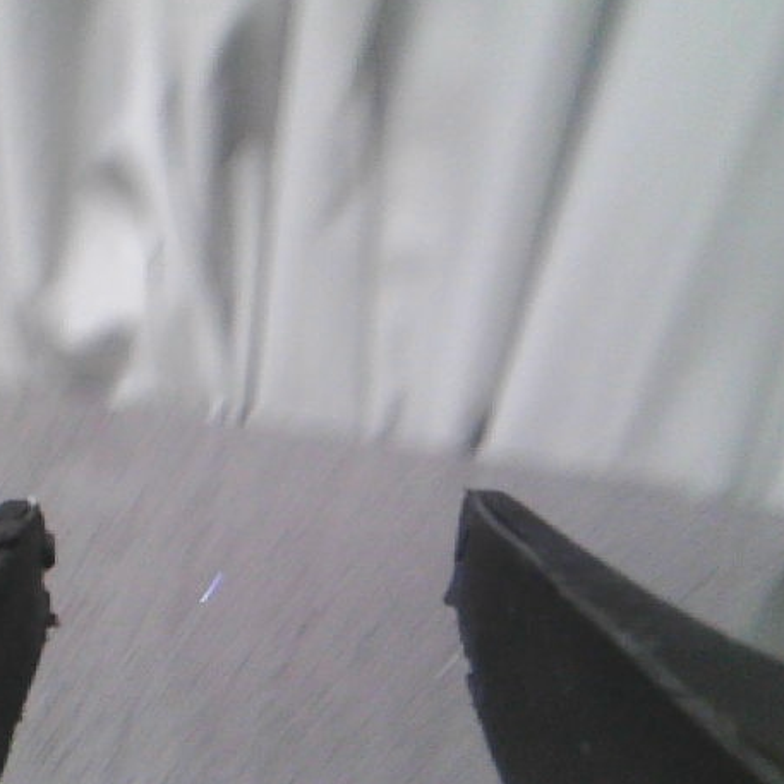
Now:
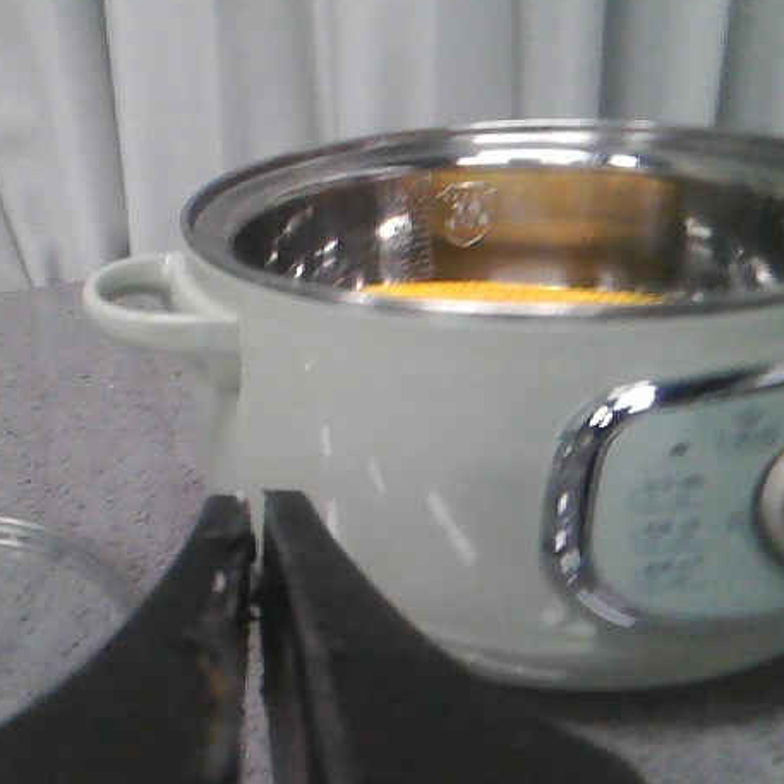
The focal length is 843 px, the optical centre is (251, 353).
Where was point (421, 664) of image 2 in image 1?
on the gripper
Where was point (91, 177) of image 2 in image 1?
[483, 333]
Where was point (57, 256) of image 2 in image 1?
[408, 402]
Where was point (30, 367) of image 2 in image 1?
[360, 565]
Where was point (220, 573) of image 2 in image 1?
on the gripper
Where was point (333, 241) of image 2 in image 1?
out of view
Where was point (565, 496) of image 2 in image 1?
out of view
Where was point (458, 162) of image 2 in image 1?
out of view
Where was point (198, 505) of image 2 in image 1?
out of view
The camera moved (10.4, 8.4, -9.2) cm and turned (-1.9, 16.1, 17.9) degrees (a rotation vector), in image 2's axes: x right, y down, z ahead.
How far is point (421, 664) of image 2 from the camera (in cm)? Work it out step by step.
In image 1: it moves with the camera, so can't triangulate
Depth by eye ≈ 7.0 cm
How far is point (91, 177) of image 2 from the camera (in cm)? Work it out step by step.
In image 1: (483, 333)
Lens distortion: small
With the camera's turn undone = (483, 333) rotated by (1.9, -16.1, -17.9) degrees = (224, 274)
Disparity in x = 224 − 91 = 133 px
Pixels from centre = 224 − 251 = -27 px
Depth = (focal length × move right − pixels from centre × move ahead) / disparity = (843 × 10.4 − (-27) × (-9.2)) / 133 = (8767.2 − 248.4) / 133 = 8518.8 / 133 = 64.1 cm
